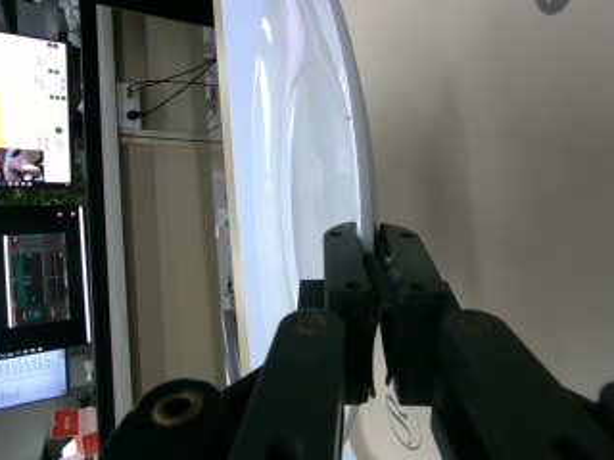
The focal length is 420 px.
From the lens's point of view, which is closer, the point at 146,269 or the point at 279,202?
the point at 279,202

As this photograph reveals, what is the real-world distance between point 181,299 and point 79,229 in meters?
0.621

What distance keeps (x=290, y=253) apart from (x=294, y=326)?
0.485ft

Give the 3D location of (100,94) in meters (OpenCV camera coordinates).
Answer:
(-0.634, -0.418, 1.316)

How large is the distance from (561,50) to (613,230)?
0.079 meters

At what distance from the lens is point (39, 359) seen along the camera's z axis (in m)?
3.800

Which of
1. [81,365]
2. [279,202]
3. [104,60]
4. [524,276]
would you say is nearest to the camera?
[524,276]

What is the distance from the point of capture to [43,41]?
176.8 cm

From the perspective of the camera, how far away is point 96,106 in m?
1.292

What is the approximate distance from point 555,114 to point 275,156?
0.131 m

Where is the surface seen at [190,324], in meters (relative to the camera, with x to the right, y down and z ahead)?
(-0.431, 0.356, 1.583)

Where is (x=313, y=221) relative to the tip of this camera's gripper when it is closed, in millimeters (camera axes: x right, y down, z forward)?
(-14, -11, 84)

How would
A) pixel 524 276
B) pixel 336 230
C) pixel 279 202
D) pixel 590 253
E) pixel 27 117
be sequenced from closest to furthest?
pixel 336 230 < pixel 590 253 < pixel 524 276 < pixel 279 202 < pixel 27 117

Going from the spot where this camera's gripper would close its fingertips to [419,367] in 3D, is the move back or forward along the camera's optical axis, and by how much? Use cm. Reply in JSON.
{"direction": "back", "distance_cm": 3.4}

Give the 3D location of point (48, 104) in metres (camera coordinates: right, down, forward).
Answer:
(-1.072, -0.524, 1.786)

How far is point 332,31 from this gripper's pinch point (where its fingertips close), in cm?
6.3

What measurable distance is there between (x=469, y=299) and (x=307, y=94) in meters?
0.133

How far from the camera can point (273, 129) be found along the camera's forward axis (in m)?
0.211

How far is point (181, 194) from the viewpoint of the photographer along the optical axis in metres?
1.619

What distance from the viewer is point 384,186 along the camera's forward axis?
273 mm

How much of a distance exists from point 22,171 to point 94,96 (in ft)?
2.351

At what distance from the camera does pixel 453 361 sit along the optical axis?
0.064 meters

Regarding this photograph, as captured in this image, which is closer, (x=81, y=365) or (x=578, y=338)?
(x=578, y=338)

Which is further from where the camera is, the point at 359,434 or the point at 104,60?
the point at 104,60

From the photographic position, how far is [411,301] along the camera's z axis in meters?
0.077

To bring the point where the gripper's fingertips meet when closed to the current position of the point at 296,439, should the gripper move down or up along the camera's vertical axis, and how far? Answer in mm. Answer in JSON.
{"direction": "down", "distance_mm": 18}

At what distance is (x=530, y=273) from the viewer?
0.184 m
